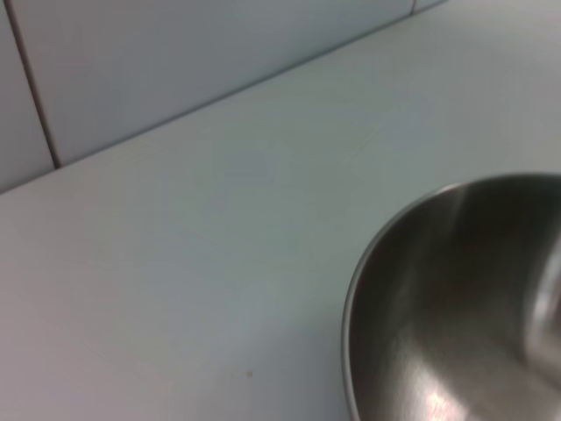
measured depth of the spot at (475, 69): 46.9 centimeters
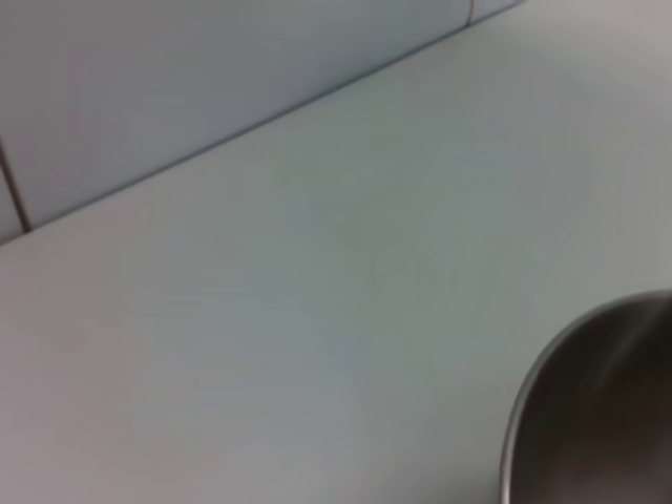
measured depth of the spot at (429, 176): 41.5 centimeters
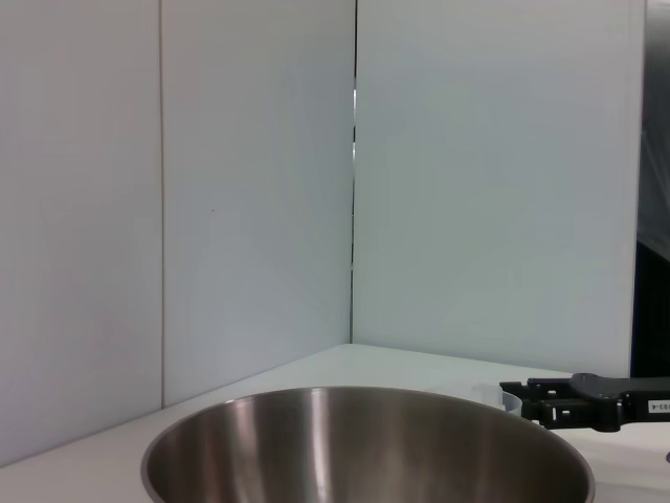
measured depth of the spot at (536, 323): 86.1 centimeters
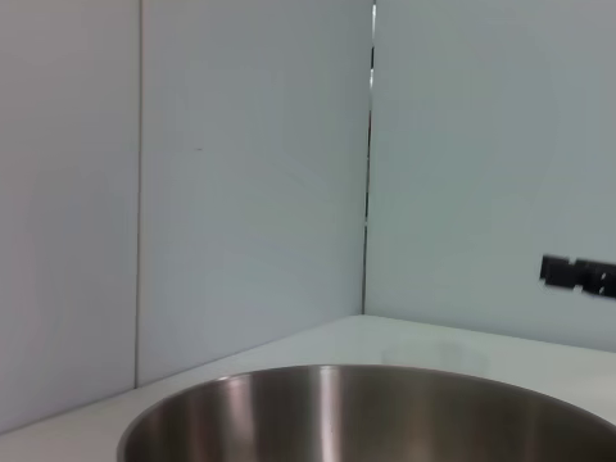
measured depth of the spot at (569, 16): 84.8 centimeters
